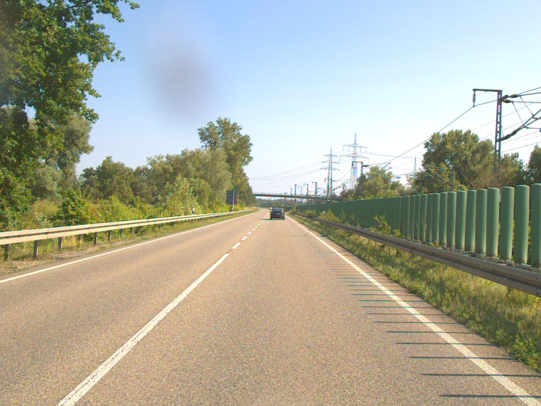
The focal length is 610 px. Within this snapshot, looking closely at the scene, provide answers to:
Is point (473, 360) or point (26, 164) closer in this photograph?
point (473, 360)

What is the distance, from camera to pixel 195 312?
8.80 meters

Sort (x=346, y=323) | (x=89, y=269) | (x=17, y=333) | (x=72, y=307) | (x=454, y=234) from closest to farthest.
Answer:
(x=17, y=333), (x=346, y=323), (x=72, y=307), (x=454, y=234), (x=89, y=269)

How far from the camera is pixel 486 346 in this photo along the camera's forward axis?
674cm

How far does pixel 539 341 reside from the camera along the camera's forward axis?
21.4 feet

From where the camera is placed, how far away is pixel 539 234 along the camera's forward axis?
9.02 meters

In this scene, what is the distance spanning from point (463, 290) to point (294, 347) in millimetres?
5133

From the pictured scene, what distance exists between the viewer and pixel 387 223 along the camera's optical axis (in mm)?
20234

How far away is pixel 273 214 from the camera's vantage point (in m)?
75.7

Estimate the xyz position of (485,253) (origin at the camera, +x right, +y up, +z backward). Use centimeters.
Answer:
(407, -90, -1147)

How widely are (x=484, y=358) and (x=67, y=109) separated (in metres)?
16.6

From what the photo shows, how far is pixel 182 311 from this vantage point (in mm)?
8976

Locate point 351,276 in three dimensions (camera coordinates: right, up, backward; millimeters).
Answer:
(1824, -1583, -13795)

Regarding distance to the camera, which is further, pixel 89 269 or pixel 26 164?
pixel 26 164

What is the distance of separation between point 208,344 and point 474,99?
101 ft

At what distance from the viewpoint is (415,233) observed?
56.0 ft

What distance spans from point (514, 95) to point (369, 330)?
29.2 meters

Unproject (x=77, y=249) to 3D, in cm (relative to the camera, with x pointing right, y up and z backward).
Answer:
(-682, -157, -2194)

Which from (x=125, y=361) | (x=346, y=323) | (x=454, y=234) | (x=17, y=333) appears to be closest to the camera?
(x=125, y=361)

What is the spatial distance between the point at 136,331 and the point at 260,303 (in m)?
2.75

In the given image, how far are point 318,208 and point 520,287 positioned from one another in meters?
46.7

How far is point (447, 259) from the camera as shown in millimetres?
12818

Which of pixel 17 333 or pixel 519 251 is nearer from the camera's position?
pixel 17 333
